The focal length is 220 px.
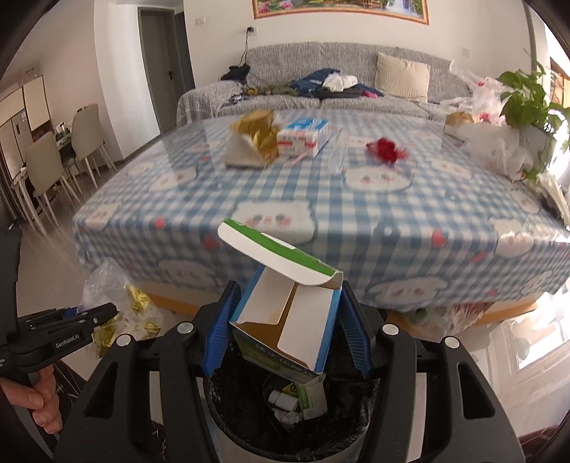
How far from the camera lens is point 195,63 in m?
1.574

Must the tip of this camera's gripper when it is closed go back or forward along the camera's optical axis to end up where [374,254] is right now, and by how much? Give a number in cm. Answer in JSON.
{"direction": "forward", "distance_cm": 10.0}

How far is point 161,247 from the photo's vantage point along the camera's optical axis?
0.927 ft

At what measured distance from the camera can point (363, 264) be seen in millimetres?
244

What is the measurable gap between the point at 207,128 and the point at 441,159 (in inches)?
25.52

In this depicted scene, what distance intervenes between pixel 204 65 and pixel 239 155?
212.2cm

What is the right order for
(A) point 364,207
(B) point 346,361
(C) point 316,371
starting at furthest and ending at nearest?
(B) point 346,361, (A) point 364,207, (C) point 316,371

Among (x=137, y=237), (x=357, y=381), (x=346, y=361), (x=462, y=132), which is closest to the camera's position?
(x=137, y=237)

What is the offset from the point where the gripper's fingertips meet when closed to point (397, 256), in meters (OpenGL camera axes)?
(0.119, 0.009, -0.097)

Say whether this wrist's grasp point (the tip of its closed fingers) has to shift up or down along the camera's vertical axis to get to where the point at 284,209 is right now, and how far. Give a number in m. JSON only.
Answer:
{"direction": "up", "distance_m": 0.062}

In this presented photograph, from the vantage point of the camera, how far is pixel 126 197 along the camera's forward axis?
334mm

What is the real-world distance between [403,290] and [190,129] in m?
0.784

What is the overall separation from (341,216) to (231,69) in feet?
6.937

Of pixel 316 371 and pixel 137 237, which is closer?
pixel 316 371

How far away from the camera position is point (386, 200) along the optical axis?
25.5cm

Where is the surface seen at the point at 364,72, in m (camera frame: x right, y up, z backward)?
(0.580, 1.250, -1.311)

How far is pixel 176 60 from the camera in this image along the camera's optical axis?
248.2 centimetres

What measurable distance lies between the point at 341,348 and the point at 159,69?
4.105m

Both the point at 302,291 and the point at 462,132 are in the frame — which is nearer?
the point at 302,291

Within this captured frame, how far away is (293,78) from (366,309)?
182.7cm

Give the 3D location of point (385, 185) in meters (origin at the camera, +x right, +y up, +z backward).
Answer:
(0.132, 0.065, -0.281)

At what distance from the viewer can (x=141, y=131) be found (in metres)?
2.233

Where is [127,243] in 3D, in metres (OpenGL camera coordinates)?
(-0.277, -0.020, -0.297)

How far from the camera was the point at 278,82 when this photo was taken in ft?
4.773

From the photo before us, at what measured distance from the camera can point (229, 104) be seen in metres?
1.207

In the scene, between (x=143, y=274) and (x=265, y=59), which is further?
(x=265, y=59)

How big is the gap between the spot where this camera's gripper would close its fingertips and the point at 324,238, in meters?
0.107
